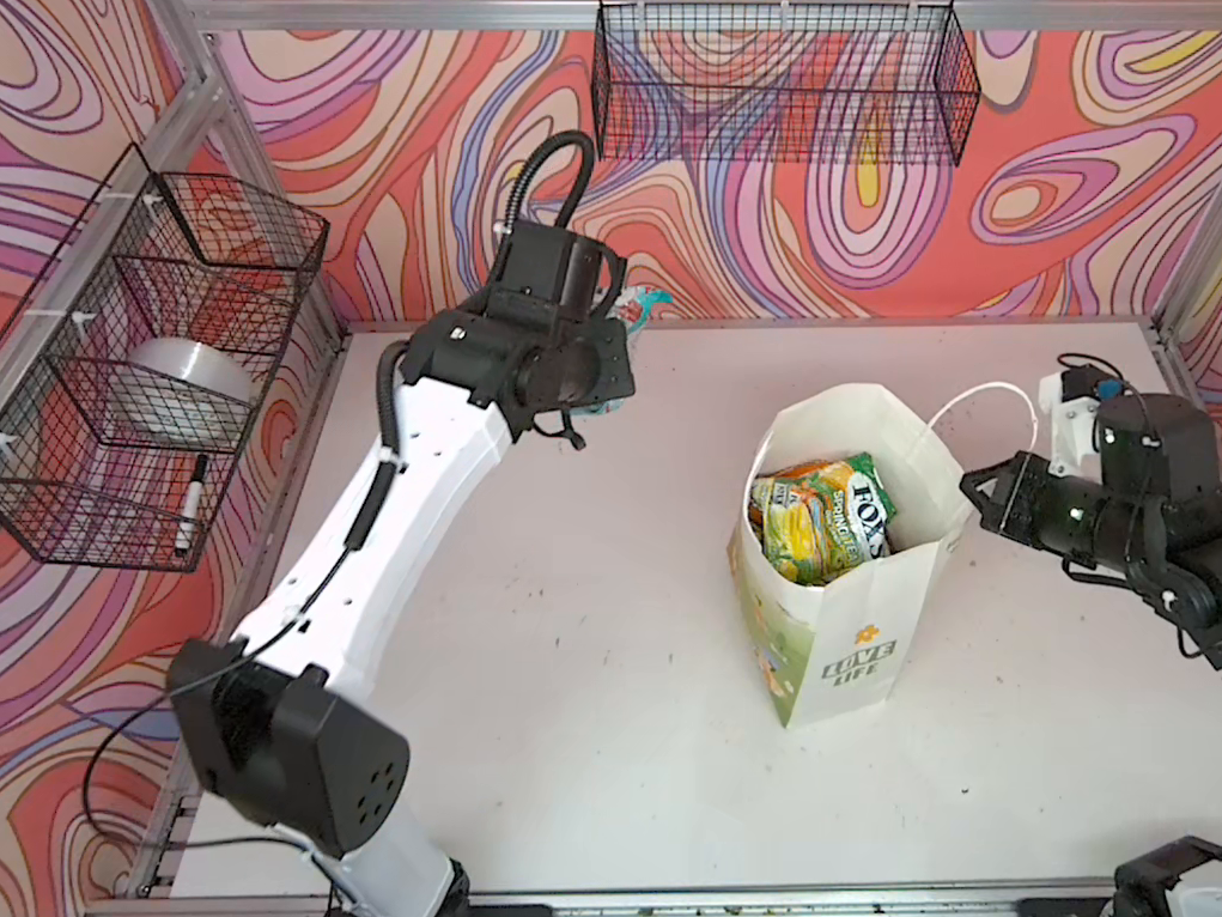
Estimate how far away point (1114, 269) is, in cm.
122.8
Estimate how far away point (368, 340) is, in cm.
125.3
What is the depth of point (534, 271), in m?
0.589
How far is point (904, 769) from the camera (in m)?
0.855
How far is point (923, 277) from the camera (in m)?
1.229
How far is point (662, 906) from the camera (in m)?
0.780
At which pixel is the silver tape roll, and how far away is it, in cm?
(196, 369), 74.6 cm
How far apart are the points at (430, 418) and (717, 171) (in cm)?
69.4
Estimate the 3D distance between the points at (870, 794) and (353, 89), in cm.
94.0
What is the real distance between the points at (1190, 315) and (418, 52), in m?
1.074
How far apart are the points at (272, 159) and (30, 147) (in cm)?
35.3
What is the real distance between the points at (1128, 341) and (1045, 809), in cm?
68.6
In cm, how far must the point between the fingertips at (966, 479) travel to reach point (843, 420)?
12.7
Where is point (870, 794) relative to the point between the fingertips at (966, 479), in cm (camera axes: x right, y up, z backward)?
-7.0, -30.8, -7.5
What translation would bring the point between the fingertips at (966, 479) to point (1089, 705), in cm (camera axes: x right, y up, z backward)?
16.7, -24.4, -14.0
